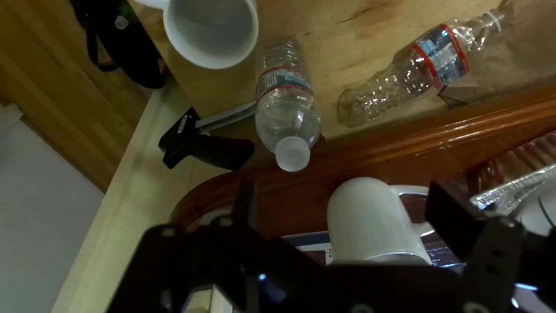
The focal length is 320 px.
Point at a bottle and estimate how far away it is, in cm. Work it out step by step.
Position in the image: (286, 114)
Opposite edges: (255, 113), (313, 97)
Apparent span = sqrt((313 - 255)^2 + (113 - 97)^2) = 60 px
Actual span ≈ 5.5 cm
Depth = focal length * actual span / apparent span = 320 * 5.5 / 60 = 29.3 cm
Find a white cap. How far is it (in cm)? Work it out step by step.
Position in the image: (292, 151)
Opposite edges: (292, 136), (292, 171)
Apparent span = 171 - 136 = 35 px
Actual span ≈ 2.9 cm
Depth = focal length * actual span / apparent span = 320 * 2.9 / 35 = 26.5 cm
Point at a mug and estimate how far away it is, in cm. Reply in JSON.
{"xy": [375, 235], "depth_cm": 27.2}
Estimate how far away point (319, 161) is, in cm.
33.7
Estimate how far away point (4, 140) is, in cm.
134.2
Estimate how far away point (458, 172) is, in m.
0.342
